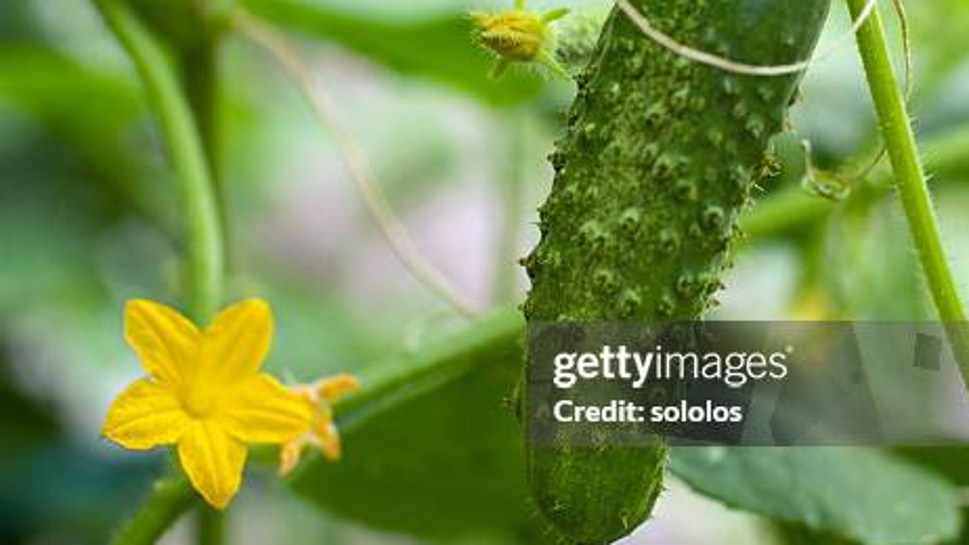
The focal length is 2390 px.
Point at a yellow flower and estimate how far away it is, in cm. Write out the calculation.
Pixel: (204, 393)
Edge pixels: (128, 302), (248, 445)
Apparent span = √((248 - 128)² + (445 - 302)²) = 187 px
Physical span ≈ 3.2 cm
Distance = focal length · physical span / apparent span = 2390 · 3.2 / 187 = 40.9 cm
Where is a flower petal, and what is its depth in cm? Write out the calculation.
Pixel: (162, 340)
Edge pixels: (133, 300), (187, 378)
Apparent span = √((187 - 133)² + (378 - 300)²) = 95 px
Physical span ≈ 1.6 cm
Distance = focal length · physical span / apparent span = 2390 · 1.6 / 95 = 40.3 cm
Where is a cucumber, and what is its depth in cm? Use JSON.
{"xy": [668, 158], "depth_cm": 36.5}
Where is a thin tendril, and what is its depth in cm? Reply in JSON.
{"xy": [705, 53], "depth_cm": 37.0}
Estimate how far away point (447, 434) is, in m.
0.500
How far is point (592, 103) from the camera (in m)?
0.374
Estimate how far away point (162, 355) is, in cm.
41.3
